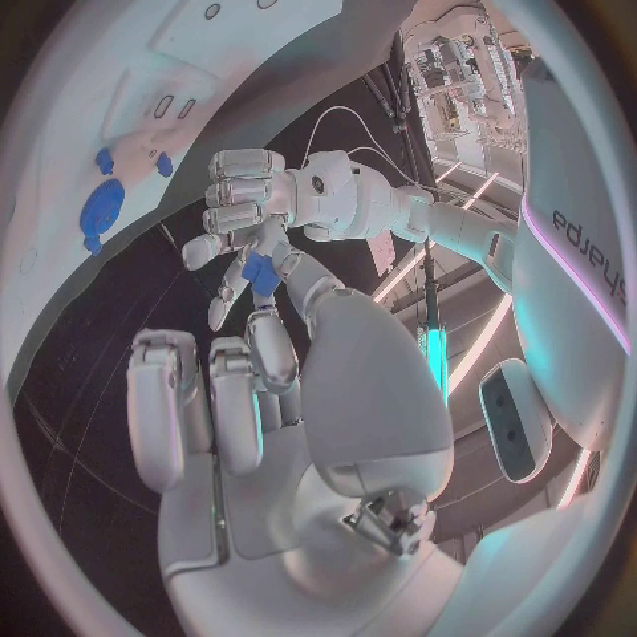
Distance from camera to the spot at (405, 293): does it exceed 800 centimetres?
no
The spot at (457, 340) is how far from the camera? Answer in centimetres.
218.5
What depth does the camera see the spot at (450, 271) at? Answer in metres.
2.709
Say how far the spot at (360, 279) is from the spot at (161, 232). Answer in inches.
46.9
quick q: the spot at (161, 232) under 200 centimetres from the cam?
yes
